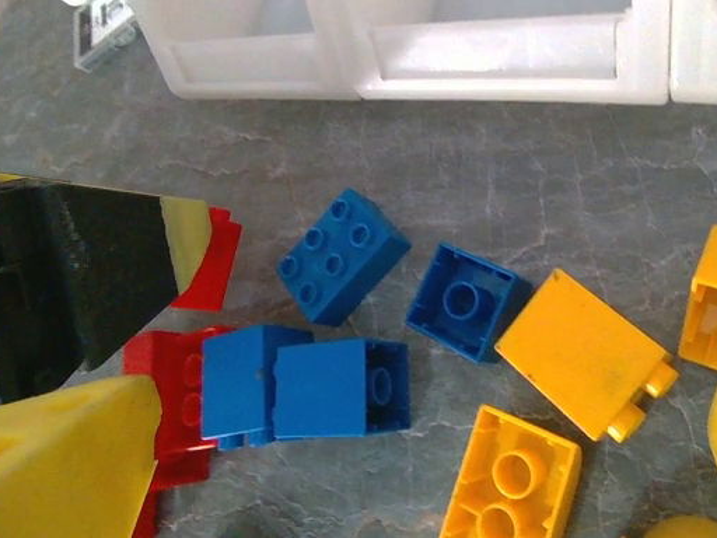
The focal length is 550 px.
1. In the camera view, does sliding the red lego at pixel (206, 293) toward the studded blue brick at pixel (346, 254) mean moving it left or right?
right
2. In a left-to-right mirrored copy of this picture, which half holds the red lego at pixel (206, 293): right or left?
right
